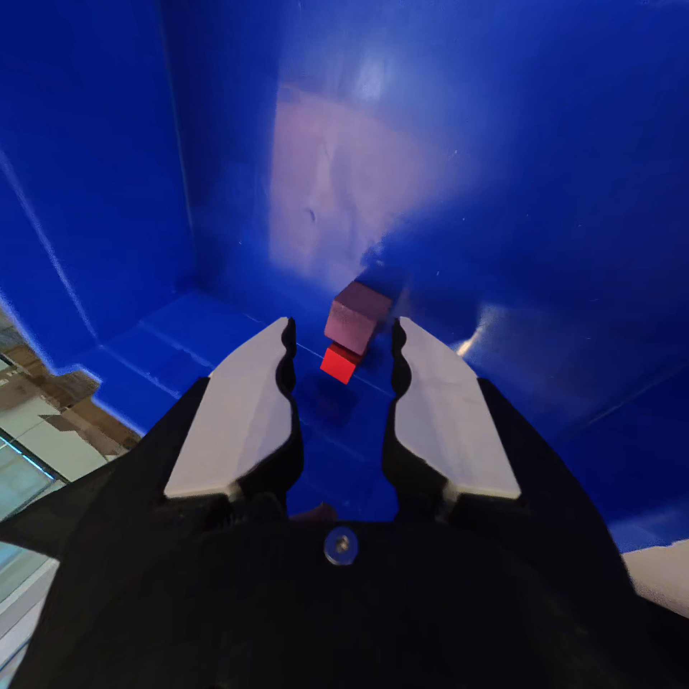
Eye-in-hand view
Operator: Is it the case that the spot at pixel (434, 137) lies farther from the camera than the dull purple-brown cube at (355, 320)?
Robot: No
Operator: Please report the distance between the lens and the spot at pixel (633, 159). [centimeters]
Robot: 9.0 centimeters
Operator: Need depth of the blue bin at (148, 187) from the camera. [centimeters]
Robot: 16.1 centimeters
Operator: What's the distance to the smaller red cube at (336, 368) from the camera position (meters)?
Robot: 0.177 meters
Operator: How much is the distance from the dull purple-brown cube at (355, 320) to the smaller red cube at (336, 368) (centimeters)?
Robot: 4.4 centimeters
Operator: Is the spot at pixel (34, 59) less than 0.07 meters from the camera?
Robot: No
